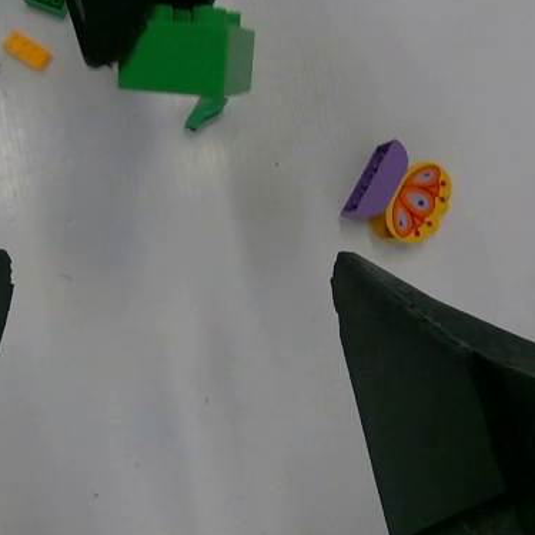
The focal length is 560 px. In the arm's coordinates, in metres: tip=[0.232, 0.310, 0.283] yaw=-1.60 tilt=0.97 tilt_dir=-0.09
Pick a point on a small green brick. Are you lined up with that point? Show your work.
Small green brick: pixel (189, 53)
Spot straight below the gripper: (152, 253)
Offset right in the picture ≈ 0.004 m
Offset up in the picture ≈ 0.056 m
Picture right, in the arm's axes = (cos(yaw), sin(yaw)) = (cos(-1.60), sin(-1.60)) = (-0.029, -1.000)
Picture up, in the arm's axes = (-sin(yaw), cos(yaw)) = (1.000, -0.029)
Move = offset right × picture right + offset up × picture up = 0.004 × (-0.029, -1.000) + 0.056 × (1.000, -0.029) = (0.056, -0.006) m
Goal = tip + move = (0.232, 0.310) + (0.056, -0.006) = (0.288, 0.304) m
Distance to move = √(0.056² + (-0.006)²) = 0.056 m
Lined up (within 0.02 m)? 0.056 ≥ 0.02, so no
